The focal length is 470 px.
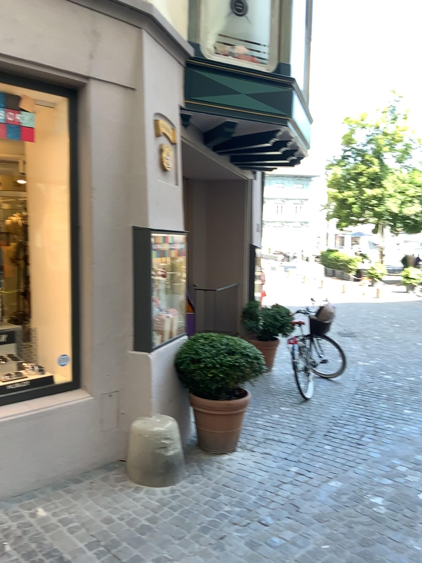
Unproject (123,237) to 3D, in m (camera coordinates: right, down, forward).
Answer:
(-0.68, -0.32, 3.59)

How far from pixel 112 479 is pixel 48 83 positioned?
2.85 meters

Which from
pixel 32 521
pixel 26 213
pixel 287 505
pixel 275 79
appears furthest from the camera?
pixel 275 79

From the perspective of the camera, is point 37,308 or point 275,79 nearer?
point 37,308

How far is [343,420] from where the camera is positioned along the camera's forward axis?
4.79 m

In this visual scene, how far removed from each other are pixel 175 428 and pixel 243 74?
11.1ft

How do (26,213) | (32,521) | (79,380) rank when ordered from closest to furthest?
(32,521)
(79,380)
(26,213)

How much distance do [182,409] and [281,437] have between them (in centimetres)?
98

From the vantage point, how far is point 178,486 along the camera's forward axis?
3420 mm

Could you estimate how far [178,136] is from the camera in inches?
165

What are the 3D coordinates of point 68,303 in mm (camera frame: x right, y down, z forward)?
(-1093, 180, 3566)

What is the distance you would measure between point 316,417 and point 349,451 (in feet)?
2.51

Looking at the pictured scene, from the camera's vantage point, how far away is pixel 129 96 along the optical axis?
3527mm

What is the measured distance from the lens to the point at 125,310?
3.66 meters

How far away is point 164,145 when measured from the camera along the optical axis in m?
3.93

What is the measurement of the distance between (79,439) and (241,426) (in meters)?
1.70

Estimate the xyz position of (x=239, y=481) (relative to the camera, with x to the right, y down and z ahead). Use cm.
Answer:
(21, 151, 352)

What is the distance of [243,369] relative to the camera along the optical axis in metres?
3.95

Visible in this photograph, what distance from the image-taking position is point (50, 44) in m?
3.06

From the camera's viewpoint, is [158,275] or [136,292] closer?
[136,292]

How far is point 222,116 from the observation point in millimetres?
4547

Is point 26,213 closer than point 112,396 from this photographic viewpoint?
No

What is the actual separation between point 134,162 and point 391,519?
306 cm
